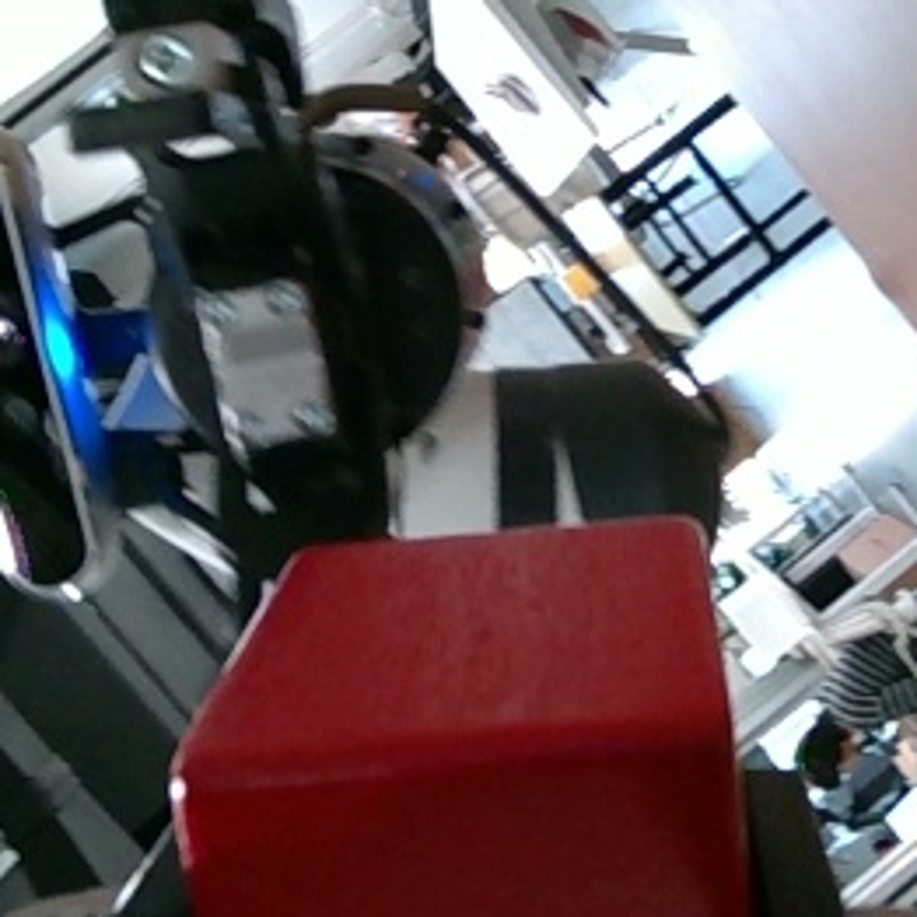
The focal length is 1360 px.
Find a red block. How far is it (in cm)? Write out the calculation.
Pixel: (456, 792)
Opposite edges: (193, 887), (741, 840)
Size in the image = √((741 − 193)² + (887 − 840)²) = 550 px
True size ≈ 4.8 cm
Distance from the camera = focal length × true size ÷ size in the image = 1360 × 4.8 ÷ 550 = 11.9 cm
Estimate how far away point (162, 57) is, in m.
0.222
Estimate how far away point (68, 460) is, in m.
0.246
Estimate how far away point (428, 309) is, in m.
0.258
